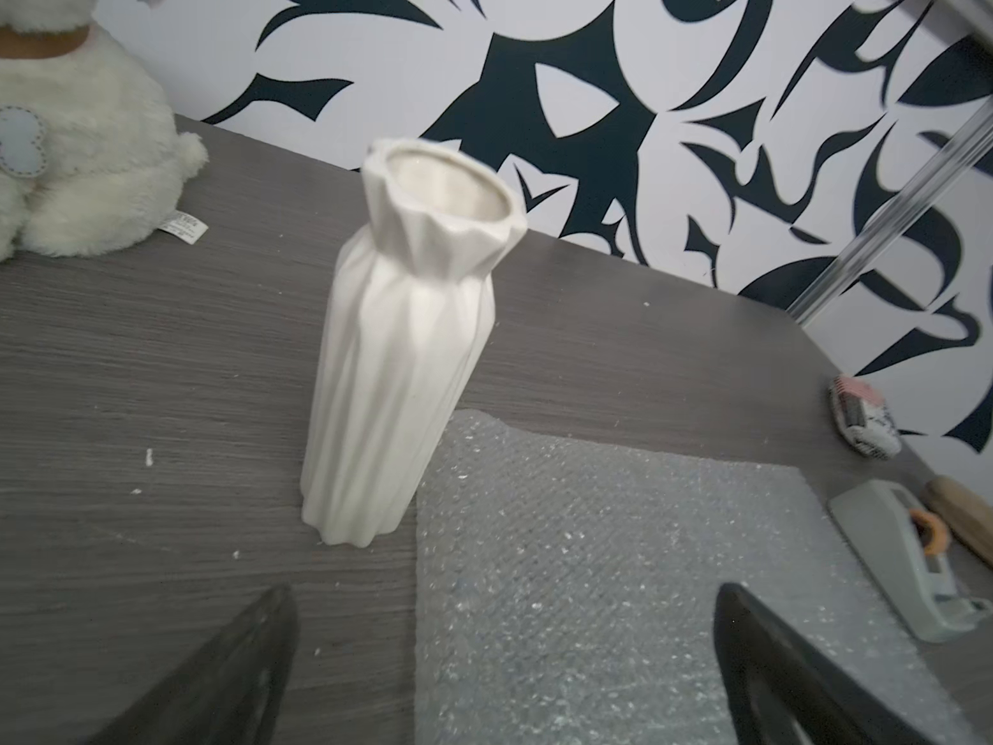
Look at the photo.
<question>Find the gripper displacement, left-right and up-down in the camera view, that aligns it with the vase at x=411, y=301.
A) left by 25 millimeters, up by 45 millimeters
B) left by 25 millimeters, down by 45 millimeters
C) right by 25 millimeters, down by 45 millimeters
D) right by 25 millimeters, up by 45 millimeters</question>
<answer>A</answer>
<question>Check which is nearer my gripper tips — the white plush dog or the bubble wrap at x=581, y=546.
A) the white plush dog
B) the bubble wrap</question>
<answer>B</answer>
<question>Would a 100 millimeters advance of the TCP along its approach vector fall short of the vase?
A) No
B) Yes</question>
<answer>A</answer>
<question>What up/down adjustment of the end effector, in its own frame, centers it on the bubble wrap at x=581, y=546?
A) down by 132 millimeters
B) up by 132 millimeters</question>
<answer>A</answer>
